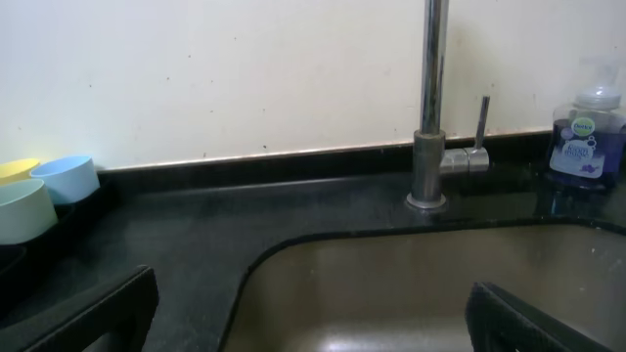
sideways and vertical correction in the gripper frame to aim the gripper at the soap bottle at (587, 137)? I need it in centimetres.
It's 32.8 cm to the right and 6.2 cm down in the gripper's frame.
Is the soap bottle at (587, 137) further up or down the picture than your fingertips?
In the picture, the soap bottle at (587, 137) appears further up.
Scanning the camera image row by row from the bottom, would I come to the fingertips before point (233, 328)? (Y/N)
N.
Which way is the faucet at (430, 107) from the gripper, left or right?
Hmm, right.
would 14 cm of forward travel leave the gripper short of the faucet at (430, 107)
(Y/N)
Y
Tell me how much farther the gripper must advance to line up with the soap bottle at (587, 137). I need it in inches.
11.8 in.
